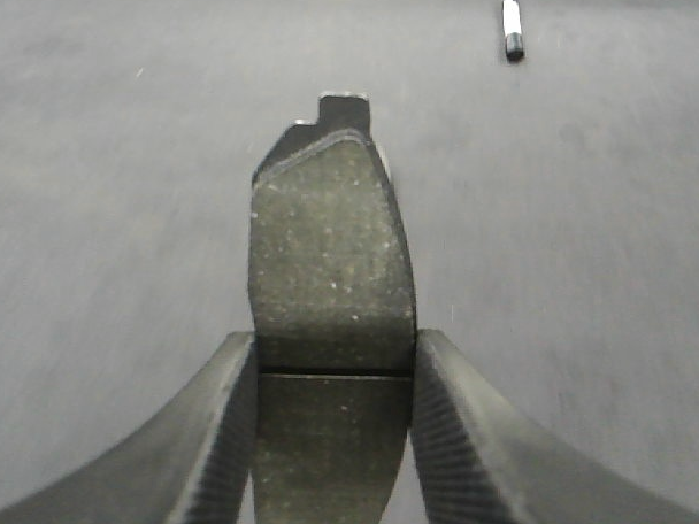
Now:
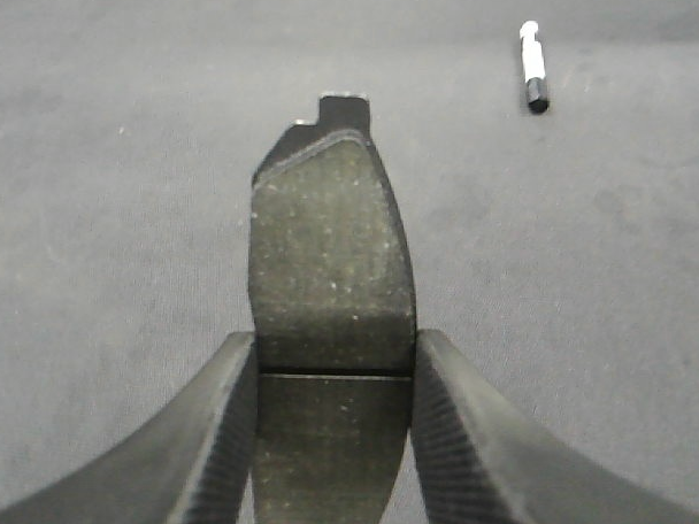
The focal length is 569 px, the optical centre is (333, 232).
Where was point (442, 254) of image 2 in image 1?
[427, 173]
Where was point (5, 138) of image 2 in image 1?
[32, 78]
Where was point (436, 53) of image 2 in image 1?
[425, 12]
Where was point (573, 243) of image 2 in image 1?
[539, 165]
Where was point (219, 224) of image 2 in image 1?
[231, 149]
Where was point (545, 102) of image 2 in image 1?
[521, 54]
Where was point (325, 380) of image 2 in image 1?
moved
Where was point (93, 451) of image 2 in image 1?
[130, 319]
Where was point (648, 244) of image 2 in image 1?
[603, 166]
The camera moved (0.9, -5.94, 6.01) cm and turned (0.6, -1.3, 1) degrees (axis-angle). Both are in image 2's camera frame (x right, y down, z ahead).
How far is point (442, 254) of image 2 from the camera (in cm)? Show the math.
In image 1: (427, 173)
Lens distortion: small
With the camera's turn undone = (427, 173) rotated by (-0.6, 1.3, -1) degrees = (439, 177)
Parallax in y = 177 - 254 = -77 px
Pixels from centre = 177 - 232 = -55 px
Depth = (focal length * move down - pixels from centre * move ahead) / parallax = (569 * (-5.94) - (-55) * 6.01) / (-77) = (-3379.86 - (-330.55)) / (-77) = -3049.31 / (-77) = 39.6 cm
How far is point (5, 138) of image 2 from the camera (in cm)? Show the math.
In image 1: (32, 78)
Lens distortion: small
With the camera's turn undone = (32, 78) rotated by (-0.6, 1.3, -1) degrees = (47, 91)
Parallax in y = 91 - 138 = -47 px
Pixels from centre = 91 - 232 = -141 px
Depth = (focal length * move down - pixels from centre * move ahead) / parallax = (569 * (-5.94) - (-141) * 6.01) / (-47) = (-3379.86 - (-847.41)) / (-47) = -2532.45 / (-47) = 53.9 cm
